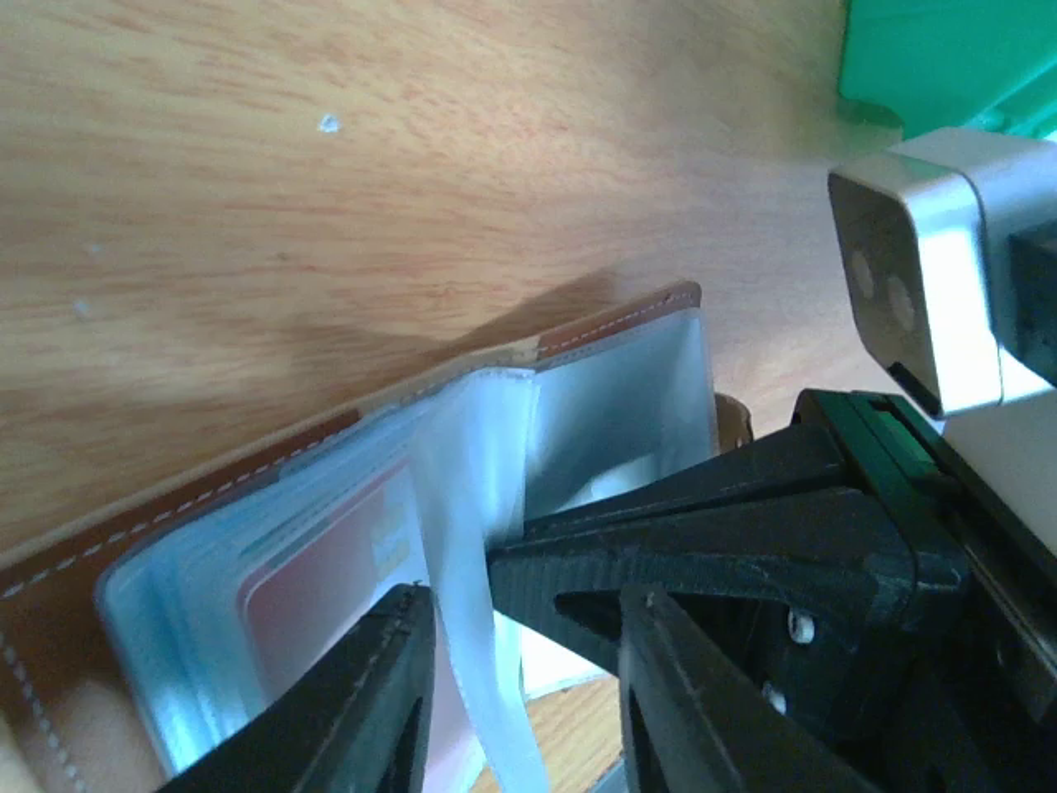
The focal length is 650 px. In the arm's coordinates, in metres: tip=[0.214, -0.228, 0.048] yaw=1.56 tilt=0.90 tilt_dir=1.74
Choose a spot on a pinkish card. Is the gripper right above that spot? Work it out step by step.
Pinkish card: at (322, 577)
Going straight down, the gripper lands at: (391, 547)
Gap right in the image ≈ -0.013 m
Gap up in the image ≈ 0.001 m
Image right, in the arm's axes = (cos(yaw), sin(yaw)) = (cos(1.56), sin(1.56)) = (0.011, 1.000)
Image up, in the arm's axes = (-sin(yaw), cos(yaw)) = (-1.000, 0.011)
Move = gap right · image right + gap up · image up = -0.013 · (0.011, 1.000) + 0.001 · (-1.000, 0.011) = (-0.001, -0.013) m
Target = tip + move = (0.214, -0.228) + (-0.001, -0.013) = (0.213, -0.241) m
Length of the move = √((-0.001)² + (-0.013)²) = 0.013 m
Lined up (within 0.02 m)? 0.013 < 0.02, so yes
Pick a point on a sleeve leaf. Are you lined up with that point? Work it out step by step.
Sleeve leaf: at (473, 547)
Going straight down, the gripper lands at: (391, 547)
Gap right in the image ≈ 0.020 m
Gap up in the image ≈ -0.008 m
Image right, in the arm's axes = (cos(yaw), sin(yaw)) = (cos(1.56), sin(1.56)) = (0.011, 1.000)
Image up, in the arm's axes = (-sin(yaw), cos(yaw)) = (-1.000, 0.011)
Move = gap right · image right + gap up · image up = 0.020 · (0.011, 1.000) + (-0.008) · (-1.000, 0.011) = (0.008, 0.020) m
Target = tip + move = (0.214, -0.228) + (0.008, 0.020) = (0.222, -0.208) m
Length of the move = √(0.008² + 0.020²) = 0.022 m
Lined up (within 0.02 m)? 0.022 ≥ 0.02, so no
